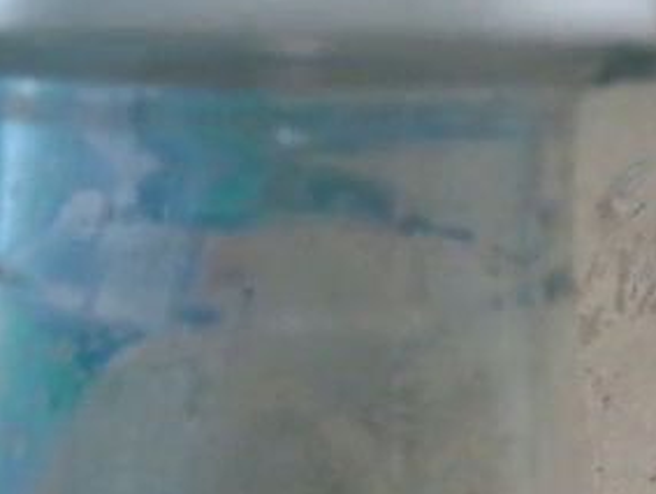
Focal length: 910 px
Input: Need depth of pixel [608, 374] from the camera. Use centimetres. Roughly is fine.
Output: 38 centimetres
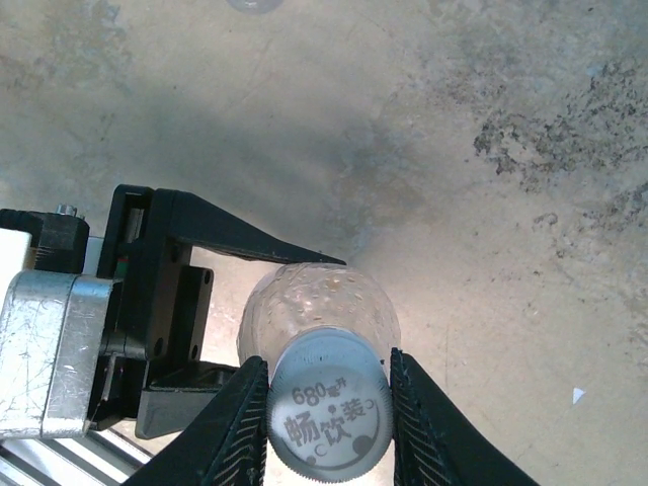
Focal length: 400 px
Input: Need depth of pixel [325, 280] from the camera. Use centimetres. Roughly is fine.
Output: 17 centimetres
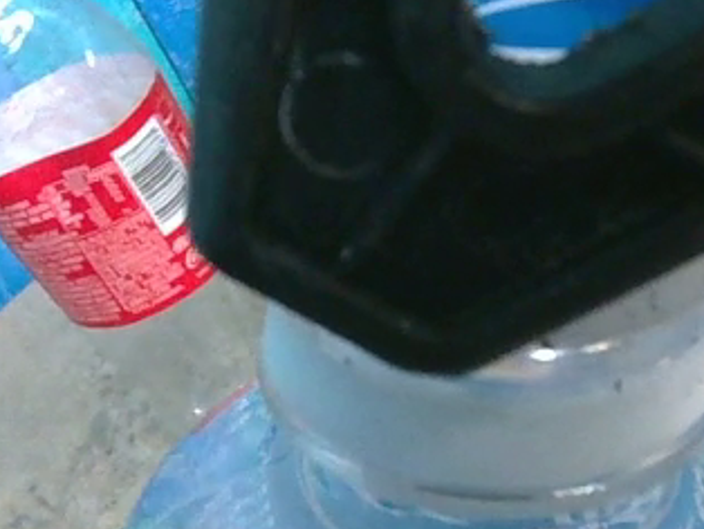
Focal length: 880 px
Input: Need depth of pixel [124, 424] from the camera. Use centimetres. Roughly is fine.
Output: 43 centimetres
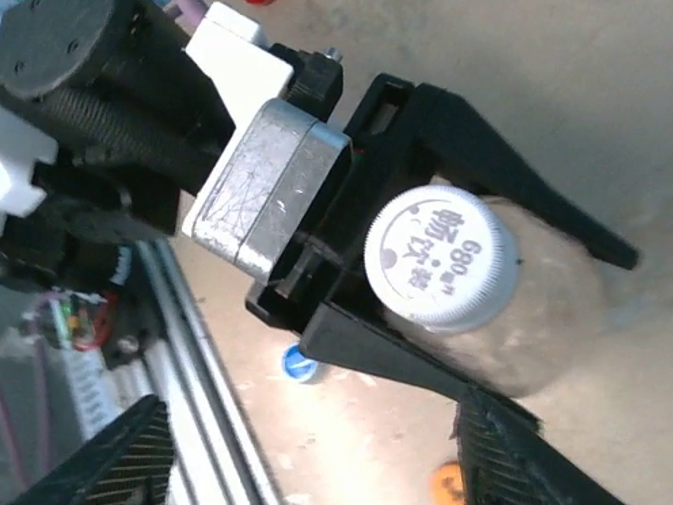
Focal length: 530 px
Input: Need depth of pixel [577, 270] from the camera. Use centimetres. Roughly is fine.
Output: 17 centimetres
